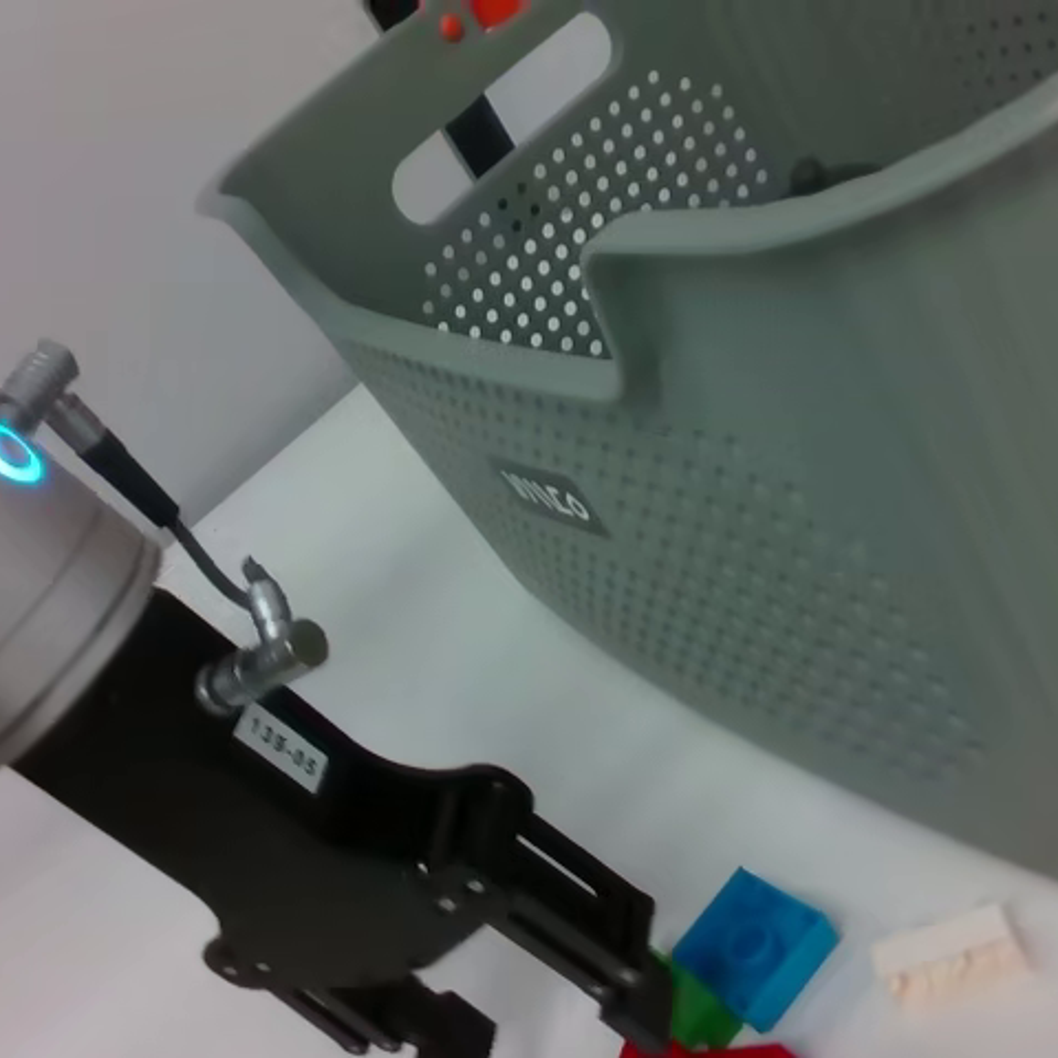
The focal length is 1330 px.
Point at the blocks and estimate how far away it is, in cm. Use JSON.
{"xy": [752, 946], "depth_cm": 33.3}
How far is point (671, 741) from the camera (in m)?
0.418
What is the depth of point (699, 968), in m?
0.336
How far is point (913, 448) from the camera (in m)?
0.214
